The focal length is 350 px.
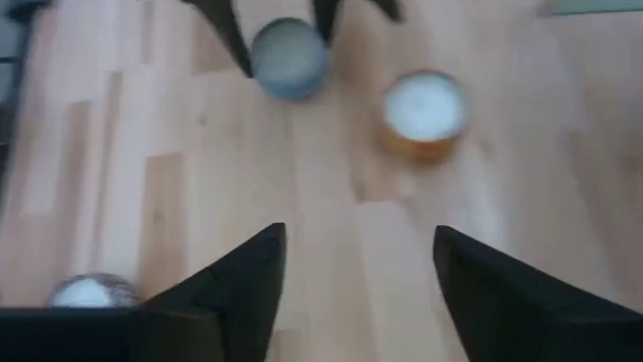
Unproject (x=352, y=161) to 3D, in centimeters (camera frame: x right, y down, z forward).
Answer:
(2.4, -1.5, 26.9)

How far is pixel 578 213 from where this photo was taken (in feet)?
0.73

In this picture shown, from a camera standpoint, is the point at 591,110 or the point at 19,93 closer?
the point at 591,110

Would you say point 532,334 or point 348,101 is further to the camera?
point 348,101

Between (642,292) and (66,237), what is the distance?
399 mm

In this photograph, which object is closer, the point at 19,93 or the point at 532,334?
the point at 532,334

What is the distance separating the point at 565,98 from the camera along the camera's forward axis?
25.3 centimetres

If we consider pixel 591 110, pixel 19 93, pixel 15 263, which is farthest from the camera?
pixel 19 93

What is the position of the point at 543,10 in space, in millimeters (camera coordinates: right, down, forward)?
(184, -142, 282)

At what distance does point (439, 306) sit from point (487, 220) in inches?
2.61

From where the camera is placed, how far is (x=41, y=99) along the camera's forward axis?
13.89 inches

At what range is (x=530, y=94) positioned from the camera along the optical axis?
0.26 metres

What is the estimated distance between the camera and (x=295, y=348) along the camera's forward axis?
0.22 metres

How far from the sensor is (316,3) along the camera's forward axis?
0.24 m

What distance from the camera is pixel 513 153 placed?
249 mm

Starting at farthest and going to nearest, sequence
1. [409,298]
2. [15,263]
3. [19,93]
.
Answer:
[19,93]
[15,263]
[409,298]

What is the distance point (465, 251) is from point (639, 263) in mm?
195

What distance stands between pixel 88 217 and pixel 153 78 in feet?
0.46

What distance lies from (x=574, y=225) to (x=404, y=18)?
0.21 meters

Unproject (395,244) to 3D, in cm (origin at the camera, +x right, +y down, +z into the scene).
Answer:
(5.0, 4.3, 23.6)

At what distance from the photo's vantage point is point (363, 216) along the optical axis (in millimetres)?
247

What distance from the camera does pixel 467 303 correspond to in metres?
0.08

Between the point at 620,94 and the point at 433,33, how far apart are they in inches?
5.70
